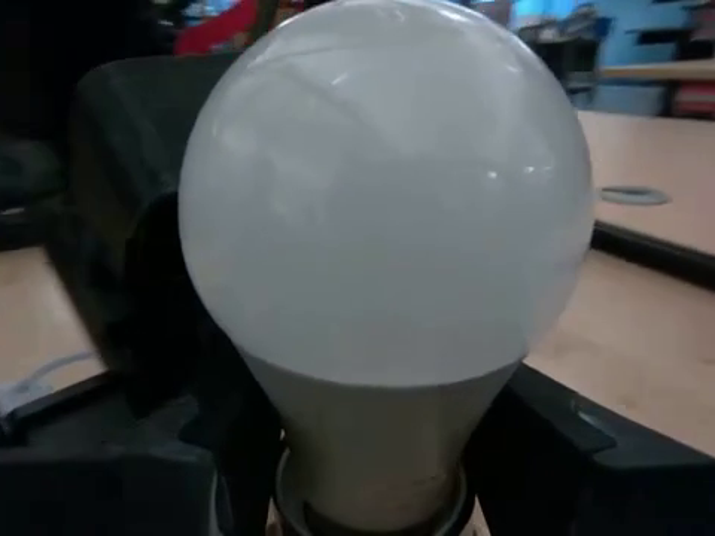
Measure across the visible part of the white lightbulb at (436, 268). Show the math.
Physical size ≈ 5.3 cm
Edges: (188, 268), (578, 268)
Apparent size = 578 − 188 = 390 px
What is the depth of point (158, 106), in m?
0.097
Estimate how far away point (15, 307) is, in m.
0.372
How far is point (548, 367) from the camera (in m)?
0.277
